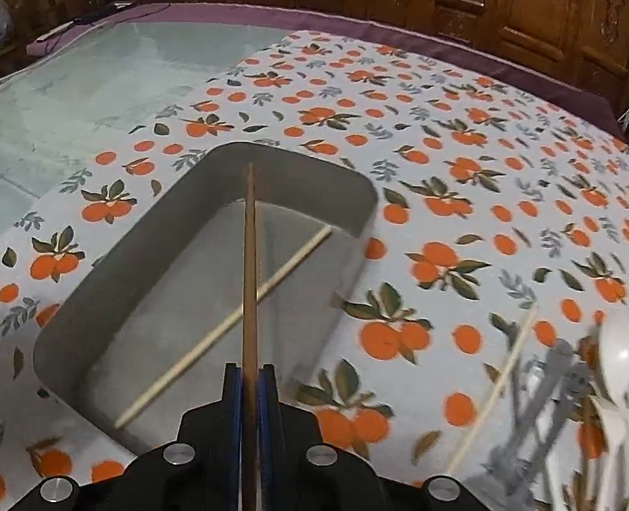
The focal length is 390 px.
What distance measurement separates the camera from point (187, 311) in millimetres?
237

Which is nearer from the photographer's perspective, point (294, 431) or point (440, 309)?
point (294, 431)

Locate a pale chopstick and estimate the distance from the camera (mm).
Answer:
(225, 329), 230 mm

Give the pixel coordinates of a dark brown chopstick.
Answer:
[249, 271]

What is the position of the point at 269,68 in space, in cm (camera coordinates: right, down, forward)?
(-5.4, -26.2, 50.3)

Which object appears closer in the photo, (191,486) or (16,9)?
(191,486)

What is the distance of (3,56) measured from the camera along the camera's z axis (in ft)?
3.780

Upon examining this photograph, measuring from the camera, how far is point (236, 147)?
0.893 feet

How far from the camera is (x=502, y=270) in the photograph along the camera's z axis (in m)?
0.280

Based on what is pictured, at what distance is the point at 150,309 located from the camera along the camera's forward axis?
23.6cm

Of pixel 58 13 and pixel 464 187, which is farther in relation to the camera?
pixel 58 13

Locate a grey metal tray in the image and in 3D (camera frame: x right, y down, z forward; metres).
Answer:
[99, 322], at (-0.126, 0.039, 0.204)

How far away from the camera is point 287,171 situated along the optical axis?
278 millimetres

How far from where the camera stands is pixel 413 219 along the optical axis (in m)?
0.308

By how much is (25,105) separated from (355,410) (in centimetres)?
64.3

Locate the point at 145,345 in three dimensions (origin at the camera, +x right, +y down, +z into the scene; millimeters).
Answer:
(-102, 55, 219)

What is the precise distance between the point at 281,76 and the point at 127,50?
359 millimetres

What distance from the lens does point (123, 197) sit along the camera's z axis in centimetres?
31.1

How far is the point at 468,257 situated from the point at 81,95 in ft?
1.804

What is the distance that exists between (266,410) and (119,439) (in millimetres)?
136
